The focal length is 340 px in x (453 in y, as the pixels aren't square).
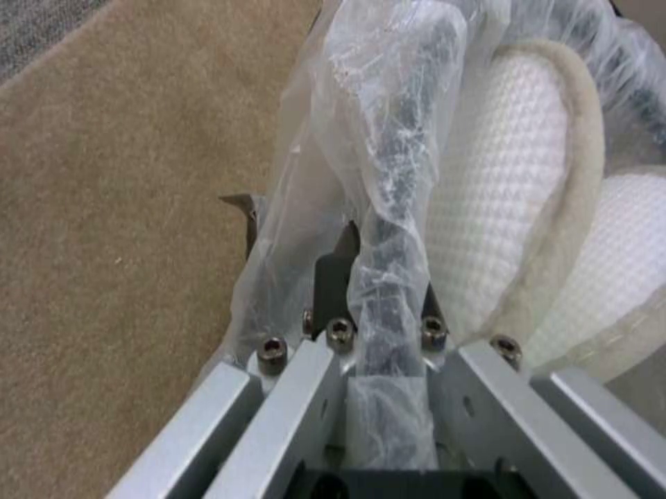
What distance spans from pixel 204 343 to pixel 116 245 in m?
0.11

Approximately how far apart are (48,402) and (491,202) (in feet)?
1.10

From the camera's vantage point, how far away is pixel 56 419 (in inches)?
10.36

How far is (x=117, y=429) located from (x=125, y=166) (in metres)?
0.18

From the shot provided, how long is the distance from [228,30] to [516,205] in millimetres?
395

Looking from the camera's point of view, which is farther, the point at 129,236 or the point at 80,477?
the point at 129,236

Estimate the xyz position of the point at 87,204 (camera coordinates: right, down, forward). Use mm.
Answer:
(-227, -33, 309)

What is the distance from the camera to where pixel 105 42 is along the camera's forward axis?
34.8 centimetres

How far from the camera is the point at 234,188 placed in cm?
37.7

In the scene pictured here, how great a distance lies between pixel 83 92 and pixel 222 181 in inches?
5.68

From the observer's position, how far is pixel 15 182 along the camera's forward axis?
0.946 feet

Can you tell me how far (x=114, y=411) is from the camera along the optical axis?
28.1cm

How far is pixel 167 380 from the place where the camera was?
0.997 ft

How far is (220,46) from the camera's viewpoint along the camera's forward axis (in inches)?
16.10

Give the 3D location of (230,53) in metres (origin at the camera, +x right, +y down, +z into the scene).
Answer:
(-0.126, -0.183, 0.412)

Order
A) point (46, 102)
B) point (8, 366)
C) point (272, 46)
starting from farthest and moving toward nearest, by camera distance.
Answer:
point (272, 46) → point (46, 102) → point (8, 366)

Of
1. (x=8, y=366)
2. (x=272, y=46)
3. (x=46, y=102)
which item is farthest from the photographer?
(x=272, y=46)

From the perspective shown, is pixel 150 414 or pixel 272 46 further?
pixel 272 46

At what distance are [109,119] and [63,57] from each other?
0.202 ft

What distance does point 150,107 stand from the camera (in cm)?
35.4

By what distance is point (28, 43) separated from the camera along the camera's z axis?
12.50 inches

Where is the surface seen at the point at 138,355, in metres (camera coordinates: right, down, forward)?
(-0.174, 0.069, 0.299)
